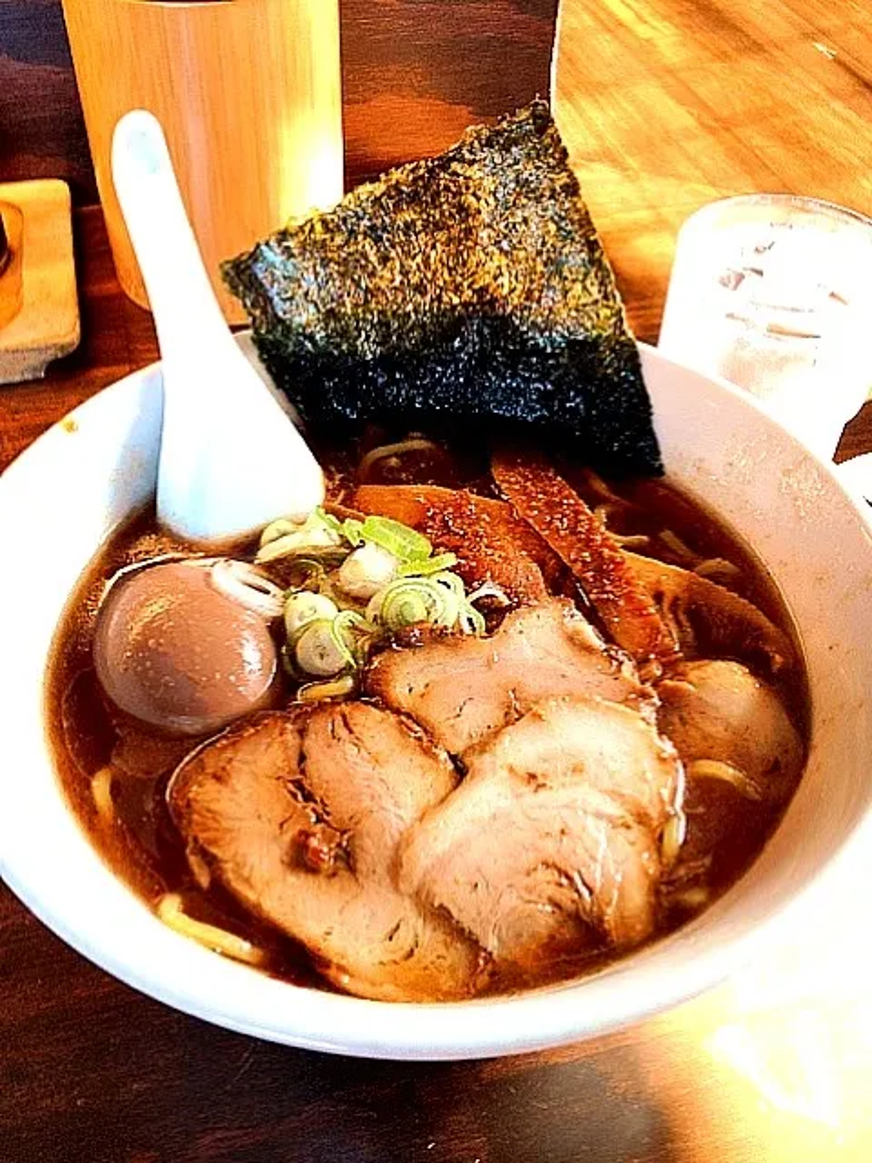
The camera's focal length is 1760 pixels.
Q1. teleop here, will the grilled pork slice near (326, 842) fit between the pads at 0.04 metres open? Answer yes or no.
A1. no

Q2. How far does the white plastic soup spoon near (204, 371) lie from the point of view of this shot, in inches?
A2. about 18.9 inches

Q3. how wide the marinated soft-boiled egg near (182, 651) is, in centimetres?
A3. about 3.9 centimetres

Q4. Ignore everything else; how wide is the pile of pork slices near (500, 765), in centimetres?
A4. about 14.0 centimetres

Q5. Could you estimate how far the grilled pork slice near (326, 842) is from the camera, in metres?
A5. about 0.408 metres

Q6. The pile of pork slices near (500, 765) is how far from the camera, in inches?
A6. about 16.4 inches

